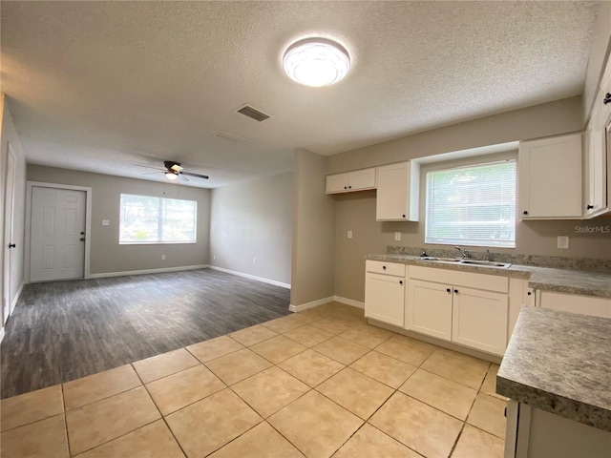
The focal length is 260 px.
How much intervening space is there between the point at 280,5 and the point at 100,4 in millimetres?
1024

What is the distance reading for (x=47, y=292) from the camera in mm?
4609

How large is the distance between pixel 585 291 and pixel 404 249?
2.01m

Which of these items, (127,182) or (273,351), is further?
(127,182)

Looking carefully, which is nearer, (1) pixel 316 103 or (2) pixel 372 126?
(1) pixel 316 103

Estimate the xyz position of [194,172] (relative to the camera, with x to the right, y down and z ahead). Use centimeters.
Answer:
(-249, -127, 573)

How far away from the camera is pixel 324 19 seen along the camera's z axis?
5.05 ft

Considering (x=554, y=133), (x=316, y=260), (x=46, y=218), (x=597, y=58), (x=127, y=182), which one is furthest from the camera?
(x=127, y=182)

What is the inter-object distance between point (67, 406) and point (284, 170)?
15.0 feet

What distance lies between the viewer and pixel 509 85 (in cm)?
216

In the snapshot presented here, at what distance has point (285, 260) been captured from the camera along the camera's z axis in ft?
18.1

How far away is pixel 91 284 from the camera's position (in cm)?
528

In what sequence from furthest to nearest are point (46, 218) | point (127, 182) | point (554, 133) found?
point (127, 182)
point (46, 218)
point (554, 133)

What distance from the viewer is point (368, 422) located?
1.67m

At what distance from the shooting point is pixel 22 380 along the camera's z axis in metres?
2.03

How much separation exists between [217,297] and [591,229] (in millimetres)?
4911

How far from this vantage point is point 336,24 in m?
1.57

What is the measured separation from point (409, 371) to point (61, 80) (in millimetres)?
3938

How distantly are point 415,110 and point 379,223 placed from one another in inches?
66.7

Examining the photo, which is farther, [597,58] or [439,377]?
[439,377]

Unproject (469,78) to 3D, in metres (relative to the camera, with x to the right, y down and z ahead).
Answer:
(1.33, -1.23, 2.08)

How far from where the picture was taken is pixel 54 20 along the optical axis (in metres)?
1.57

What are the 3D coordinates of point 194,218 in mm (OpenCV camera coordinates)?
(-3317, -327, 7629)
